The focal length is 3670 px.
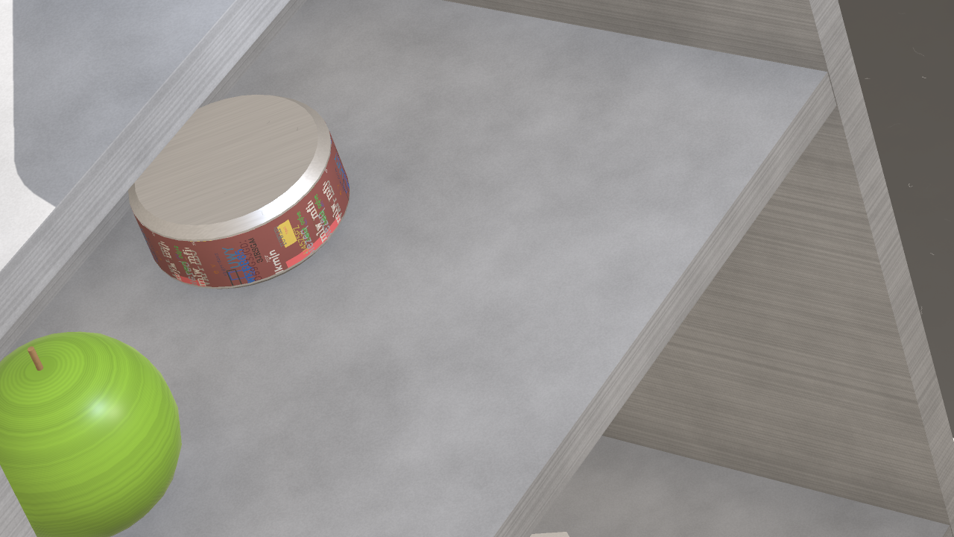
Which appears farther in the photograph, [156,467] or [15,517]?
[156,467]

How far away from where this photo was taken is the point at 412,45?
1545 millimetres

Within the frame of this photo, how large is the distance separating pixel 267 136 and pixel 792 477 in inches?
13.41

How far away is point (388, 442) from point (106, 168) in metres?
0.30

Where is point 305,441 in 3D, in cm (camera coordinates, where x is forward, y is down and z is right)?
(138.4, 6.5, -6.5)

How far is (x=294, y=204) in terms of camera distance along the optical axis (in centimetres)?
144.0

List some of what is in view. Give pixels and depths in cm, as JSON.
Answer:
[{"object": "can", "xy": [241, 192], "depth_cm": 144.7}]

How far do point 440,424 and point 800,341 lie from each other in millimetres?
275

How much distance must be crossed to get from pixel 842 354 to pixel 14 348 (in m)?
0.36

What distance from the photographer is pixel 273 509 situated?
4.469 feet

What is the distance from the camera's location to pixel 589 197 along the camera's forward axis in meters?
1.44

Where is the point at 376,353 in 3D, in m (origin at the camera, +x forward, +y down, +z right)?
(1.410, 0.033, -0.039)

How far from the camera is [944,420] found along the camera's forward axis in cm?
160.8

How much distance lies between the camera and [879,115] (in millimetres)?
1877

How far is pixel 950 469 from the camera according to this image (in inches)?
63.87

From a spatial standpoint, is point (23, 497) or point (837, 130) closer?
point (23, 497)

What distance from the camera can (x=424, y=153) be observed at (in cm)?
149.1

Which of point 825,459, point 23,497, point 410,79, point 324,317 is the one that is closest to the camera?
point 23,497
